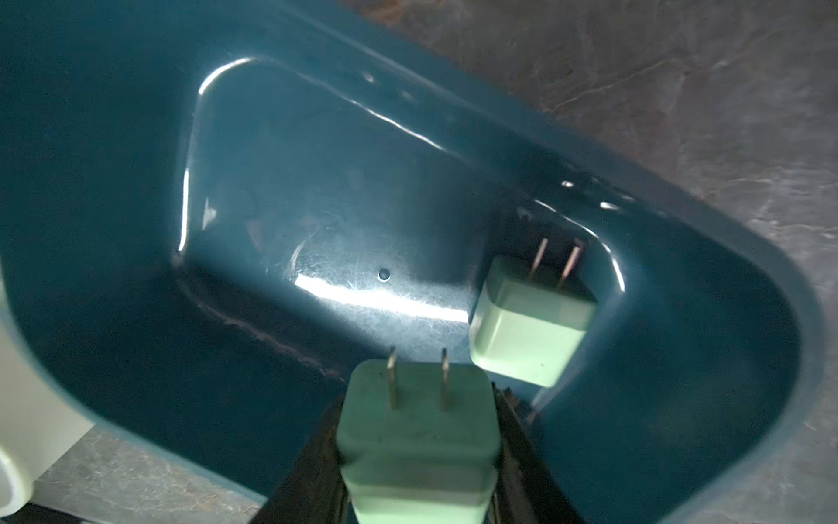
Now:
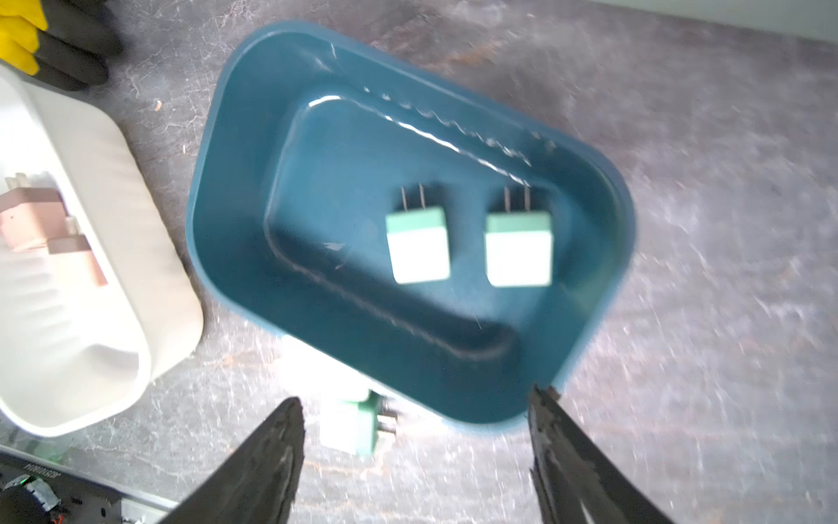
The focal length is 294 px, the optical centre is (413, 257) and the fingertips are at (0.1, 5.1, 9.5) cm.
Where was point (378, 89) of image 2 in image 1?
[330, 60]
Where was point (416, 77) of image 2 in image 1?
[390, 61]
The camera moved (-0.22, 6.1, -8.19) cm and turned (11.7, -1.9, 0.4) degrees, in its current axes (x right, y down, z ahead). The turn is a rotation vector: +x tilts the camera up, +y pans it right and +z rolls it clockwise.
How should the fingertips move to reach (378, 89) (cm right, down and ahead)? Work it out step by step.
In image 1: (330, 60)
Lens distortion: small, but non-square pixels can throw off triangulation
Depth by eye ≈ 19.9 cm
Right of the camera ≈ -2.4 cm
Down from the camera ≈ -10.6 cm
Offset = (right, down, depth) - fingertips = (-2.4, -10.6, 19.9) - (0.1, 5.1, 9.5) = (-2.5, -15.7, 10.4) cm
Between the fingers? no
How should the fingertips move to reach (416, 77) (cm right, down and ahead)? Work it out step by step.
In image 1: (390, 61)
Lens distortion: small, but non-square pixels can throw off triangulation
Depth by eye ≈ 15.2 cm
Right of the camera ≈ 0.2 cm
Down from the camera ≈ -8.7 cm
Offset = (right, down, depth) - fingertips = (0.2, -8.7, 15.2) - (0.1, 5.1, 9.5) = (0.1, -13.8, 5.7) cm
Between the fingers? no
